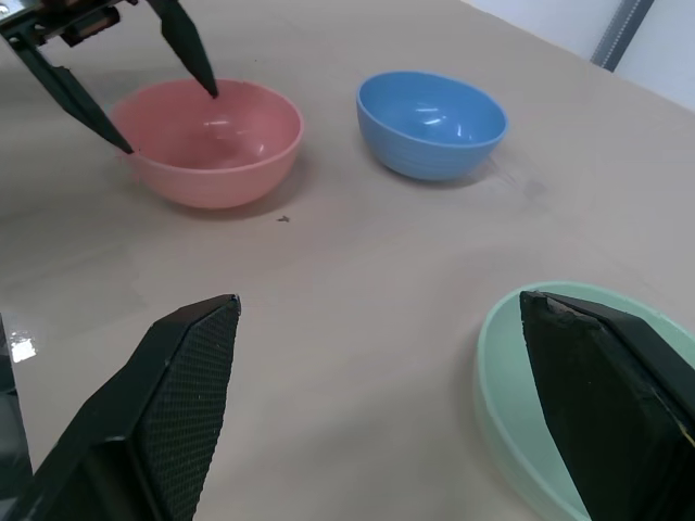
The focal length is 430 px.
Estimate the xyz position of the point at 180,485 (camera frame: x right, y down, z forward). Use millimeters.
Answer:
(-25, 35, 66)

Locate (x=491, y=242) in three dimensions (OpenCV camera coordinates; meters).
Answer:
(0.115, -0.013, 0.329)

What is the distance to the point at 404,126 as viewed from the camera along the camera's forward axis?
1.308 feet

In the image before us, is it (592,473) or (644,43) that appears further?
(644,43)

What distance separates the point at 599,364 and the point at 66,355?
9.74 inches

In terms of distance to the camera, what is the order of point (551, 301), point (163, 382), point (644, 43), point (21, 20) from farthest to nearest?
point (644, 43) > point (21, 20) > point (551, 301) > point (163, 382)

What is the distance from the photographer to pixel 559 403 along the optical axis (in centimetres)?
8.1

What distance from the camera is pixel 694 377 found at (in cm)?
6.2

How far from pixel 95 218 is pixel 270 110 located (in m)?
0.154

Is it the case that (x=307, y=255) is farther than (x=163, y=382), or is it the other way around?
(x=307, y=255)

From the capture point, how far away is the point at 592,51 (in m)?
0.815

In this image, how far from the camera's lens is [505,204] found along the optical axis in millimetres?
365

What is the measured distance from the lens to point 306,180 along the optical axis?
34.6 cm

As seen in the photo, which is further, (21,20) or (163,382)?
(21,20)

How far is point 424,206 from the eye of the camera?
346 millimetres

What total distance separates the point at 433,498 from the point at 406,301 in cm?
11.6

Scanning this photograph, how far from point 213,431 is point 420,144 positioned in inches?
11.09

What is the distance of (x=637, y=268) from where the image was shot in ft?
1.089

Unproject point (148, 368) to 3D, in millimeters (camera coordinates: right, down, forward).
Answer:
(-29, 17, 65)

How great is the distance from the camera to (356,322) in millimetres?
260

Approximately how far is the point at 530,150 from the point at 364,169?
188 mm

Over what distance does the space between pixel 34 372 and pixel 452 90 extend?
1.273 feet

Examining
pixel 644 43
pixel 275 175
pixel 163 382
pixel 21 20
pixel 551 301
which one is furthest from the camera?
pixel 644 43
